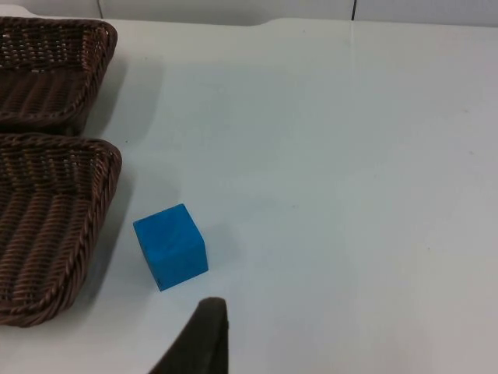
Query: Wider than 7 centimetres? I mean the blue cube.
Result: No
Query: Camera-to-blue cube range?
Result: Estimated at 40.7 centimetres.
